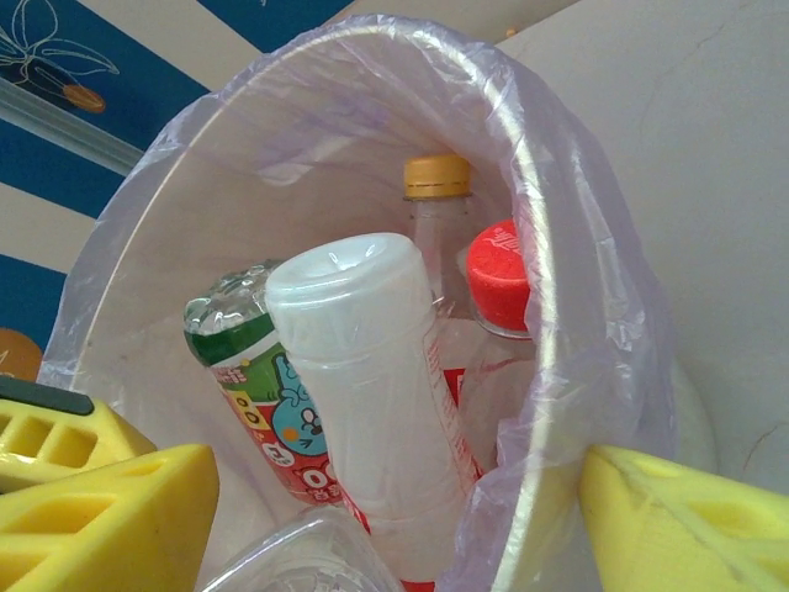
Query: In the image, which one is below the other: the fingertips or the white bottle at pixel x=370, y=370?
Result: the fingertips
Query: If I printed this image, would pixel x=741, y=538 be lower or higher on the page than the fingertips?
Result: lower
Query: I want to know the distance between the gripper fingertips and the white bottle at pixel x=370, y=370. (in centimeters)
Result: 5.9
